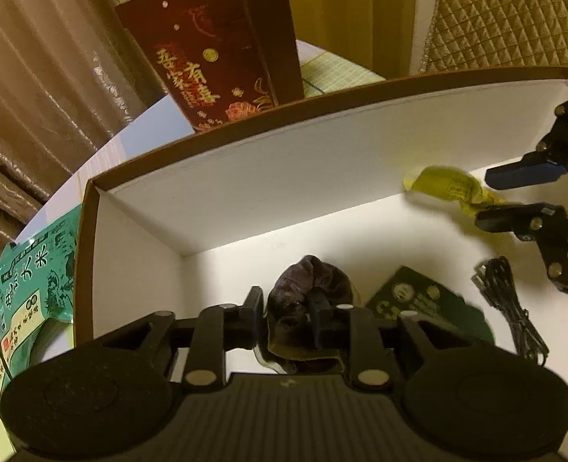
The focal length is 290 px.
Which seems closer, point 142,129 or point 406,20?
point 142,129

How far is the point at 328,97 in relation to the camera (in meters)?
0.127

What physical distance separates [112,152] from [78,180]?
0.200ft

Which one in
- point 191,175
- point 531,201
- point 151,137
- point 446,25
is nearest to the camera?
point 191,175

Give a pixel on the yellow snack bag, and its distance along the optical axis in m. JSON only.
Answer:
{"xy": [447, 185], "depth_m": 0.167}

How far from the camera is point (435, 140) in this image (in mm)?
169

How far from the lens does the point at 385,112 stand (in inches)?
5.46

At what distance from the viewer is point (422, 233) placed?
0.208 meters

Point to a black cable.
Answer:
(510,310)

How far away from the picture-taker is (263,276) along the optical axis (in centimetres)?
21.9

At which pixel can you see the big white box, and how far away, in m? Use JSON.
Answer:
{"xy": [254, 176], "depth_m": 0.165}

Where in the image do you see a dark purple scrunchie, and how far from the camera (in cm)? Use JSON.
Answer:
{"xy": [305, 286], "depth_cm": 15.1}

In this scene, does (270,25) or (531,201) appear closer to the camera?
(270,25)

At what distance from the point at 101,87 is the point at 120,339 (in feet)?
3.963

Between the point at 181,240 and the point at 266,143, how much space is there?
0.358 ft

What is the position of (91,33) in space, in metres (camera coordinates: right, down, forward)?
(-0.693, -0.694, 0.702)

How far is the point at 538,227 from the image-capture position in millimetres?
107

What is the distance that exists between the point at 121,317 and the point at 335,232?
0.521 feet

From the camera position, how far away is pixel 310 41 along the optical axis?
442 mm

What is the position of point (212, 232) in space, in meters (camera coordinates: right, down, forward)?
(-0.053, 0.001, 0.213)

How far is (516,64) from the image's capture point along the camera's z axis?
39.0cm

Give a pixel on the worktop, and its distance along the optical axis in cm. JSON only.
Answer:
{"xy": [155, 127], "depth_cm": 31.9}
